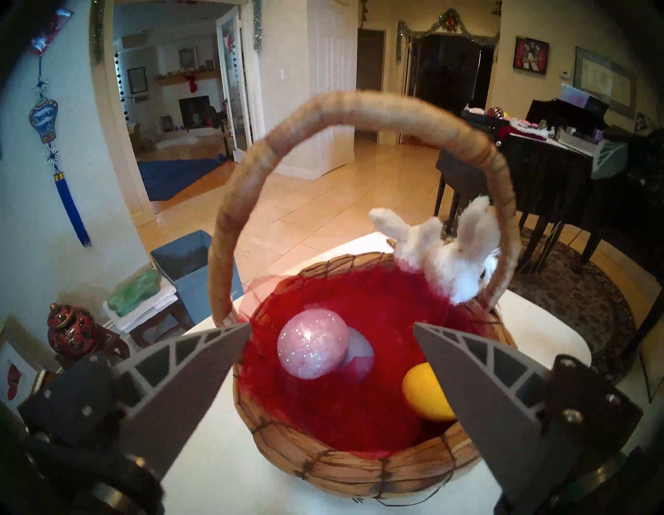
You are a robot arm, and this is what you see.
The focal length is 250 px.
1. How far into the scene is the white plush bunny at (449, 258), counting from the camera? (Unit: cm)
21.8 cm.
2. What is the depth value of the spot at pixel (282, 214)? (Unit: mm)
2368 mm.
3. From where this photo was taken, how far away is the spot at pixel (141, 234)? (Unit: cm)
208.1 cm.
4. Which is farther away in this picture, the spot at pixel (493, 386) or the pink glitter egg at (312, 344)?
The pink glitter egg at (312, 344).
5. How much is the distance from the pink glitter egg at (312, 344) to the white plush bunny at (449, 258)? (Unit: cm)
14.7 cm.
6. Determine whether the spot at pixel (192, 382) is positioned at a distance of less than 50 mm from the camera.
Nope.
